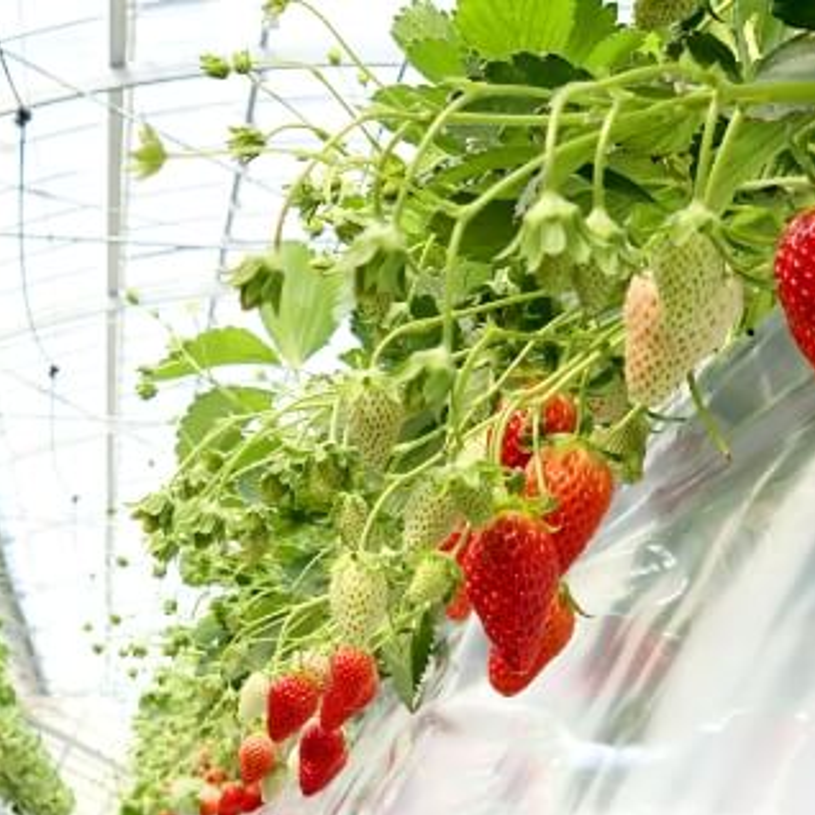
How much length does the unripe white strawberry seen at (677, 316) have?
Roughly 1.6 inches at its longest.

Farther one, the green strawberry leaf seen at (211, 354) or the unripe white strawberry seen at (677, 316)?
the green strawberry leaf

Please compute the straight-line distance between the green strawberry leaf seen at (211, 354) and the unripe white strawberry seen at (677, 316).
About 17.0 inches.

